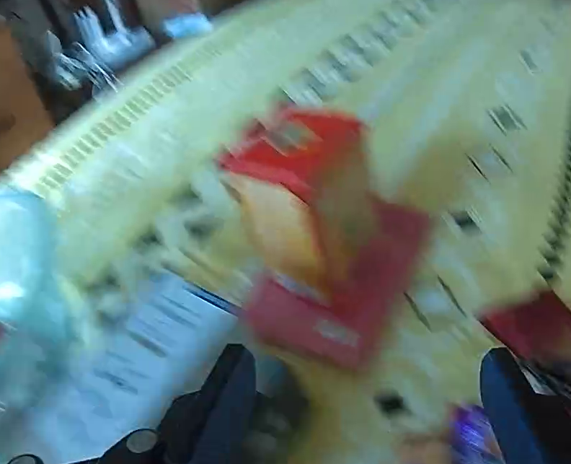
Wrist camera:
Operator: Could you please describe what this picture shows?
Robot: This blurry picture shows a red-topped carton with yellowish sides and a flat red item on a yellow patterned cloth, with other objects around them and dark gripper fingers at the bottom edge.
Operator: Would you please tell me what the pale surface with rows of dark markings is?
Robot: A patterned cloth
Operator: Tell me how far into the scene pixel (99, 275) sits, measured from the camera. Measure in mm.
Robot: 467 millimetres.
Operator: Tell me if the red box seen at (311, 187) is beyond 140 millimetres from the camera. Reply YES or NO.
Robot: YES.
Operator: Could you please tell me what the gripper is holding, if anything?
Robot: The gripper does not appear to be holding anything.
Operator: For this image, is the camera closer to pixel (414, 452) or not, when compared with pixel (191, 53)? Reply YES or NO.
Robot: YES.
